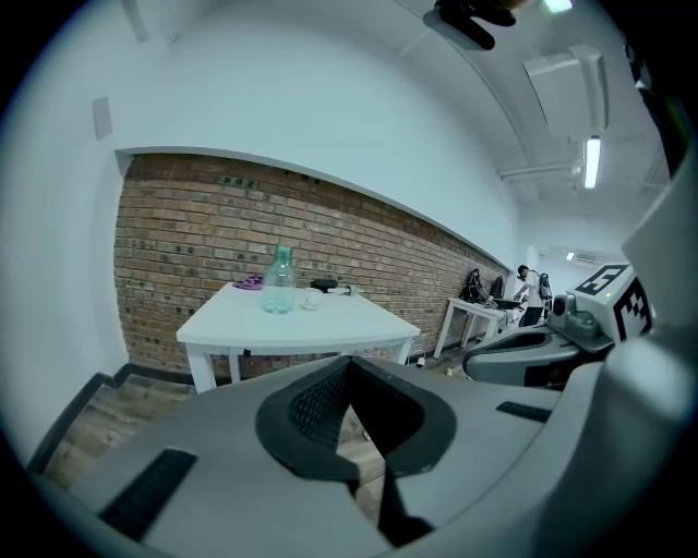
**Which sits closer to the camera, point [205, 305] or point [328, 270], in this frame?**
point [205, 305]

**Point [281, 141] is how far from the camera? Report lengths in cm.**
67.0 cm

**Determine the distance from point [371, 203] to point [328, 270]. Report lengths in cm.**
56.5 cm

